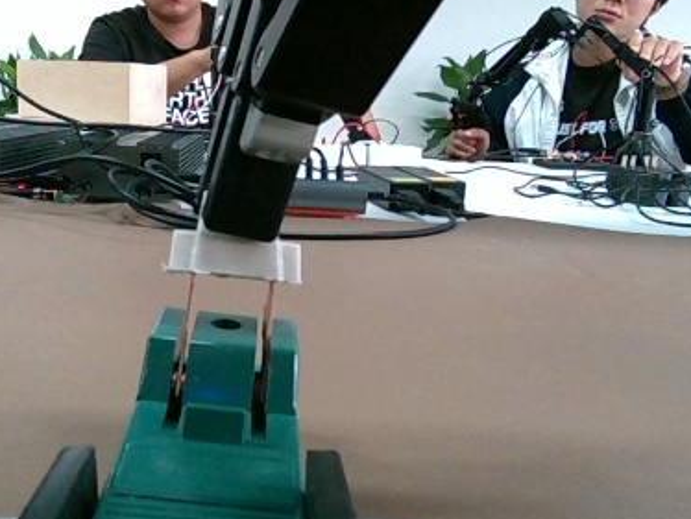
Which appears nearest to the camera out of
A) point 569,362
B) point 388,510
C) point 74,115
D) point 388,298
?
point 388,510

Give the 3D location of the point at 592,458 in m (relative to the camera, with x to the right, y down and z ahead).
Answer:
(0.081, 0.066, 0.250)

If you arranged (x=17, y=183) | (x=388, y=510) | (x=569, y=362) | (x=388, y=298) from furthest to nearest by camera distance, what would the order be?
(x=17, y=183)
(x=388, y=298)
(x=569, y=362)
(x=388, y=510)

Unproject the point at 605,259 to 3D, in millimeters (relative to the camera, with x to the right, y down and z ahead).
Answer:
(190, 0, 556)

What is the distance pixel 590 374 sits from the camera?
32.6 cm

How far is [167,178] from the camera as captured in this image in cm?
61.2

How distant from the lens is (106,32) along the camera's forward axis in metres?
1.518

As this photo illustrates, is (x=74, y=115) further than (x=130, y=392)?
Yes

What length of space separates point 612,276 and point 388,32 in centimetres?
39.3

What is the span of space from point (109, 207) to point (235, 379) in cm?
47.7

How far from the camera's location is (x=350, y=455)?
0.774 feet

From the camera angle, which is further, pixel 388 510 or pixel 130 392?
pixel 130 392

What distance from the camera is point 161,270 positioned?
17.19 inches

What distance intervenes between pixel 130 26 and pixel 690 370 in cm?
147.6

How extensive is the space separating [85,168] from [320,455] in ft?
1.857

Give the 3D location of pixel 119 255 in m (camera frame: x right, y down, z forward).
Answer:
(-0.149, -0.002, 0.458)

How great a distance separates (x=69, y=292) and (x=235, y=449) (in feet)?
0.803

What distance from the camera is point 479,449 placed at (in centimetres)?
24.9

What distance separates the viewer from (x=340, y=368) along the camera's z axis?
30.8 centimetres

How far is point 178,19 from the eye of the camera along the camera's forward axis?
1505 mm

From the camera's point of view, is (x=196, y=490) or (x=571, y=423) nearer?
(x=196, y=490)

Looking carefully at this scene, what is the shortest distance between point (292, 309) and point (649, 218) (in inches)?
20.77

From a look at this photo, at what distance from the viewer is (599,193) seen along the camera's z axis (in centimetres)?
94.6
